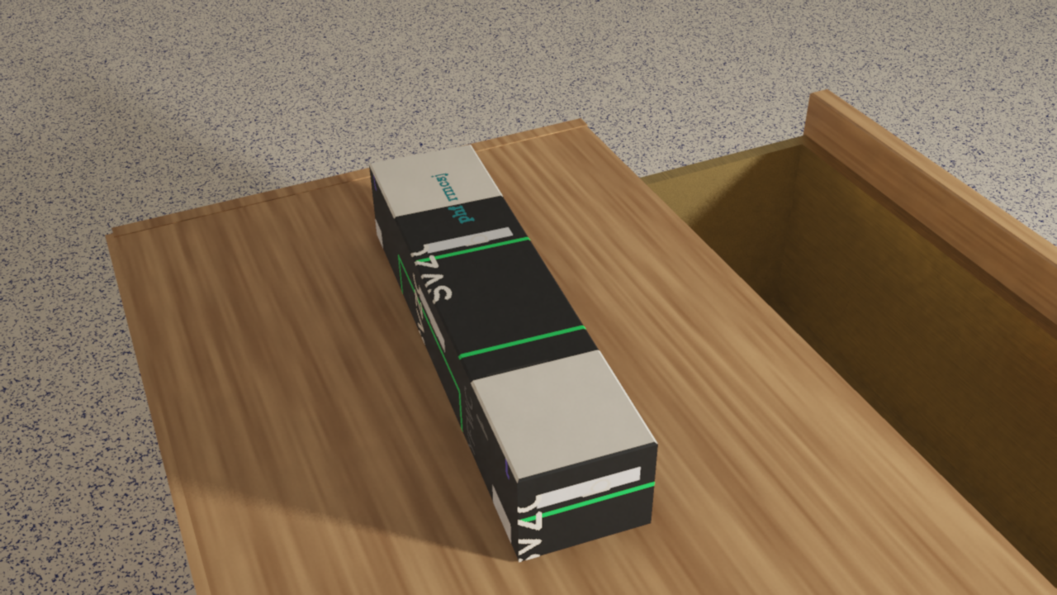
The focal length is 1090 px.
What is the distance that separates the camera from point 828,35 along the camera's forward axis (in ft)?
4.405

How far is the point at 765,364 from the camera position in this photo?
41.2 centimetres

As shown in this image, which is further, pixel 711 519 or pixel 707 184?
pixel 707 184

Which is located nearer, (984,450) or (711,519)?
(711,519)

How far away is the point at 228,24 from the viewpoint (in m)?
1.388

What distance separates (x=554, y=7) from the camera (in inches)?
55.83

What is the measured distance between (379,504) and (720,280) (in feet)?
0.581

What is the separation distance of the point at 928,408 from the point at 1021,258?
0.358 ft

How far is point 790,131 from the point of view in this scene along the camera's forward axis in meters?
1.157

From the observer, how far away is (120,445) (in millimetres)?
802

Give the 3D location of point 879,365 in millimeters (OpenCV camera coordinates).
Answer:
(194, 38, 600)

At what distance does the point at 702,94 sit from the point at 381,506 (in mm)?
948

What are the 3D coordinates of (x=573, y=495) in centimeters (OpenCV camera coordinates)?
(1.4, 6.0, 32.9)

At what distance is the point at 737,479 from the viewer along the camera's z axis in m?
0.366

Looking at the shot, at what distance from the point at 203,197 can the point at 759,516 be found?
832 mm

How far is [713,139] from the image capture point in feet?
3.760

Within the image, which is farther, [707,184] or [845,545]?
[707,184]

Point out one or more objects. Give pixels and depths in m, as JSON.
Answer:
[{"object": "box", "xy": [513, 357], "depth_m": 0.359}]
